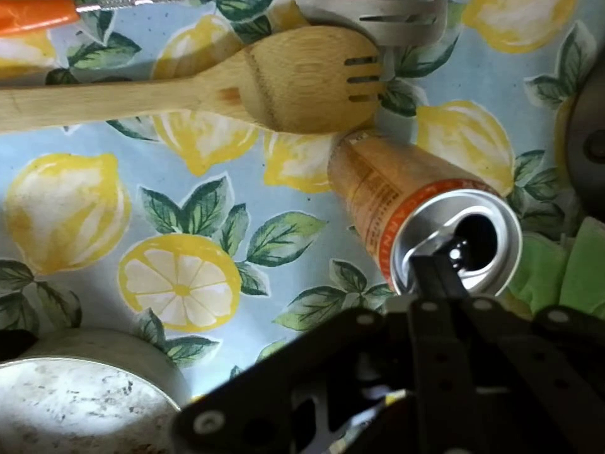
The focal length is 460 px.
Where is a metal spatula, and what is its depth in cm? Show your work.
Position in the image: (400, 23)
Endpoints: (311, 23), (445, 23)
Span in pixels = 445 - 311 = 134 px
True span ≈ 8.0 cm
Depth = focal length · true span / span in pixels = 460 · 8.0 / 134 = 27.5 cm
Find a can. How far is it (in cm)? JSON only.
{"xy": [420, 203], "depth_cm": 17.0}
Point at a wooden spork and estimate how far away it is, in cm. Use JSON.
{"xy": [297, 84], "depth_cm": 28.6}
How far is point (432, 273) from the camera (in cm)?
15.1
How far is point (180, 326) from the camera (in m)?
0.33
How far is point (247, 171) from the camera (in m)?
0.30
